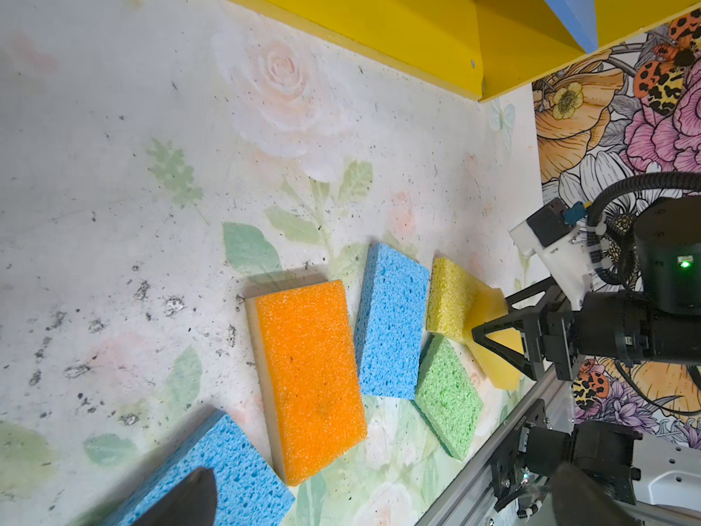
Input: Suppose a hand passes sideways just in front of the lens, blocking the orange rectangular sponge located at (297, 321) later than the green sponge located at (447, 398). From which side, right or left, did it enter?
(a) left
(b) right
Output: b
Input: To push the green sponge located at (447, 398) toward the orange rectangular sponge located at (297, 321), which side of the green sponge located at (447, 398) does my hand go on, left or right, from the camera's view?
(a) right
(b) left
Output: a
